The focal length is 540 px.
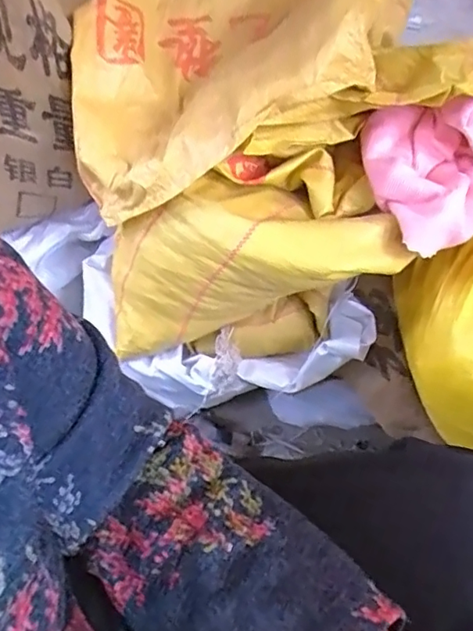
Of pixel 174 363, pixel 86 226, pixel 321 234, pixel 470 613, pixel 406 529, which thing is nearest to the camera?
pixel 470 613

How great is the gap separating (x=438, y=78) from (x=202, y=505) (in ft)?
1.223

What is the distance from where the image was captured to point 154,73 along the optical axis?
52.0 centimetres

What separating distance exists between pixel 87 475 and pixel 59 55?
0.381 meters

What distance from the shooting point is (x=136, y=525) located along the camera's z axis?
291 mm

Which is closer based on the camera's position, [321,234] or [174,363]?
[321,234]

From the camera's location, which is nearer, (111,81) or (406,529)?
(406,529)

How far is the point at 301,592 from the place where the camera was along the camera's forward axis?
0.822 ft

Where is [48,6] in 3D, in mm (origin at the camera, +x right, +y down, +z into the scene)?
(-160, -263, 468)

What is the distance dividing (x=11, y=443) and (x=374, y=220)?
34.2 cm

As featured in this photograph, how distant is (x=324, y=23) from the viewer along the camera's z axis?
0.408m

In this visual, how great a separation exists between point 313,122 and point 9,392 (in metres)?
0.344

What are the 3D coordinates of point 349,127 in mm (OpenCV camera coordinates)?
(100, -167, 472)

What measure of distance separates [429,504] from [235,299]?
0.267 meters

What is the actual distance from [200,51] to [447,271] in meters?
0.318

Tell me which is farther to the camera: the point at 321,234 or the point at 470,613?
the point at 321,234

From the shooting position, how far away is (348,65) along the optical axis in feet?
1.315

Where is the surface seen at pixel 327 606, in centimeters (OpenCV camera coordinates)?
(4.1, 13.0, 24.3)

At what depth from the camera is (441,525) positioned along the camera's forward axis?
0.288 metres

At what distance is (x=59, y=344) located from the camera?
27.8cm

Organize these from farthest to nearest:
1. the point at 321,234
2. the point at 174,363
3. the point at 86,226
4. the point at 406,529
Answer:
the point at 86,226 > the point at 174,363 > the point at 321,234 > the point at 406,529

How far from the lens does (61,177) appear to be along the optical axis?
59.9cm

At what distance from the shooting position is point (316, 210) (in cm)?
48.5
